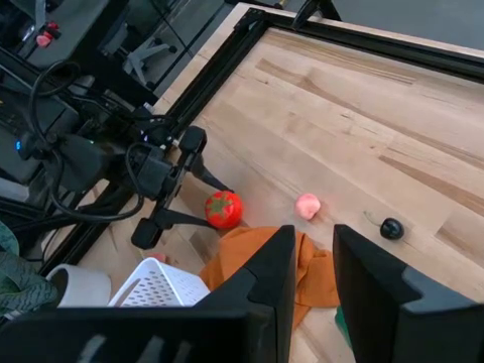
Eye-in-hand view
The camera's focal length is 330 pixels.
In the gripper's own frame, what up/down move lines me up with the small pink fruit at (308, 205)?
Go 11.9 cm down.

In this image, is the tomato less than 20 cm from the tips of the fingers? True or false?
False.

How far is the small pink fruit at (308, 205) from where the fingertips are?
Close to 30.9 cm.

